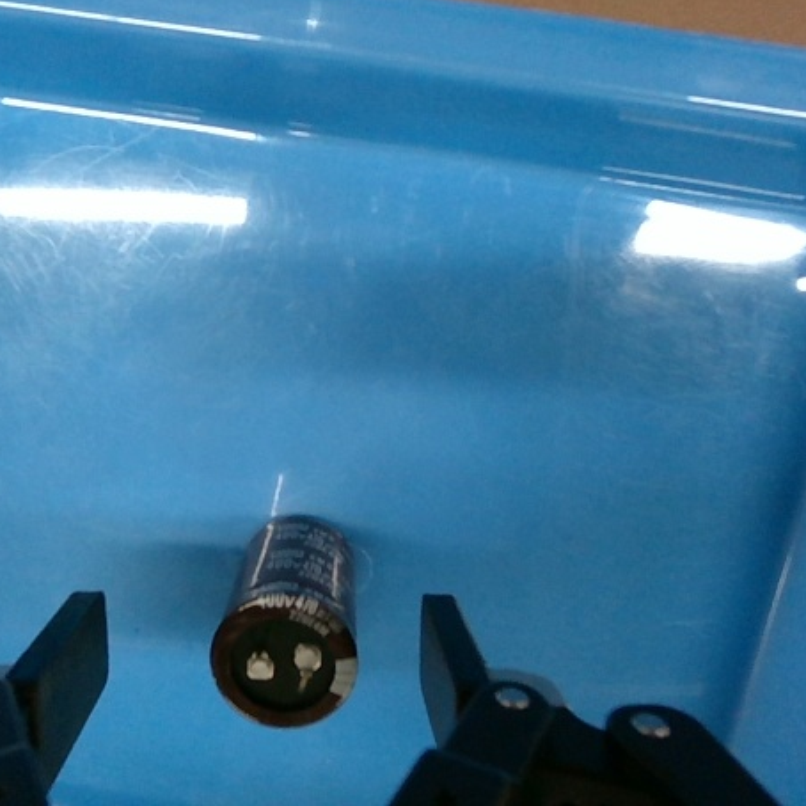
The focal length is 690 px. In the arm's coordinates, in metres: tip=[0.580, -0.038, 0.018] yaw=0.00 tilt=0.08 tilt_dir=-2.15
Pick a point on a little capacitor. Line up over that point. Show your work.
Little capacitor: at (284, 622)
Spot straight below the gripper: (262, 647)
Offset right in the picture ≈ 0.008 m
Offset up in the picture ≈ 0.020 m
Picture right, in the arm's axes = (cos(yaw), sin(yaw)) = (cos(0.00), sin(0.00)) = (1.000, 0.000)
Picture up, in the arm's axes = (-sin(yaw), cos(yaw)) = (0.000, 1.000)
Move = offset right · picture right + offset up · picture up = 0.008 · (1.000, 0.000) + 0.020 · (0.000, 1.000) = (0.008, 0.020) m
Target = tip + move = (0.580, -0.038) + (0.008, 0.020) = (0.588, -0.018) m
Distance to move = √(0.008² + 0.020²) = 0.022 m
Lined up before the move (within 0.02 m)? 0.022 ≥ 0.02, so no
